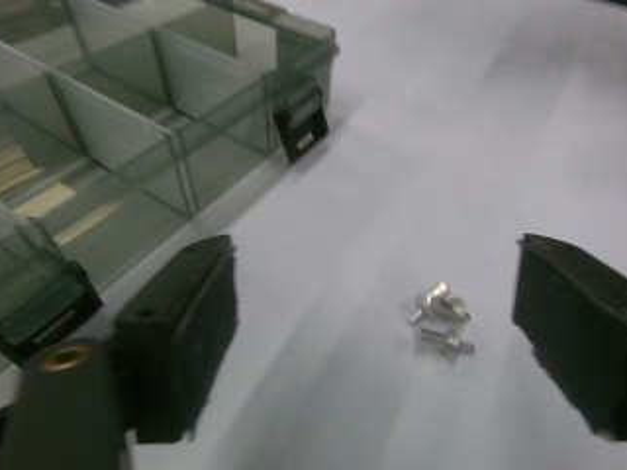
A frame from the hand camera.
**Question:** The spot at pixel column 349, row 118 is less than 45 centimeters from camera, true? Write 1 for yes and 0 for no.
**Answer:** 1

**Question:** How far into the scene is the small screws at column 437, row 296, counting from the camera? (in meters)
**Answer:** 0.146 meters

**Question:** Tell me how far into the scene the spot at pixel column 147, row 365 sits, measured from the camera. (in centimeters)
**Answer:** 6.7 centimeters

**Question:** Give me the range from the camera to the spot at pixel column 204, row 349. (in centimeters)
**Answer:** 8.0 centimeters

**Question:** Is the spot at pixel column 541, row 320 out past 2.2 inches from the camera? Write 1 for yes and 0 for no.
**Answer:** 1

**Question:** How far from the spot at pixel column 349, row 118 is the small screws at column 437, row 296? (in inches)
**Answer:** 4.4 inches

